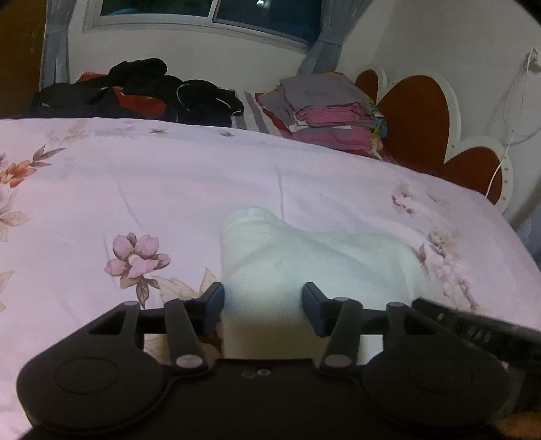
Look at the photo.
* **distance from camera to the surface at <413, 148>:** 1154 mm
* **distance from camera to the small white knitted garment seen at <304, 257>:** 171 mm
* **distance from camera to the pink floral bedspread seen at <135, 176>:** 239 mm
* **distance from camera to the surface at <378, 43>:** 1414 mm
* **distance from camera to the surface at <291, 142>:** 404 mm
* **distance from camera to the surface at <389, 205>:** 360 mm
